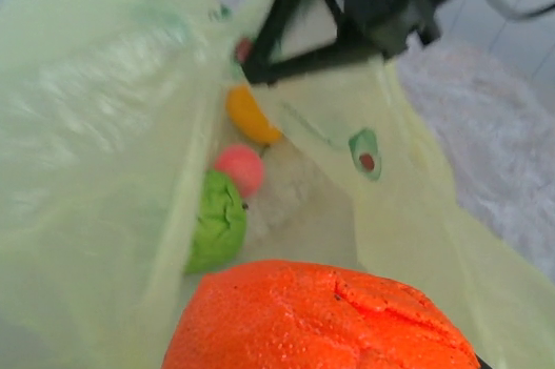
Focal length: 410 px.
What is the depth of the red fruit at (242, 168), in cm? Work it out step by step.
Actual size ≈ 4.0 cm
Edge pixels: (224, 150), (260, 185)
Size in pixels = √((260 − 224)² + (185 − 150)²) = 50 px
Distance from the camera = focal length × actual size / size in pixels = 410 × 4.0 / 50 = 32.8 cm
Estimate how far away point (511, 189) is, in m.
0.406
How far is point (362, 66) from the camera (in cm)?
22.0
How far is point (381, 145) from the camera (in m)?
0.234
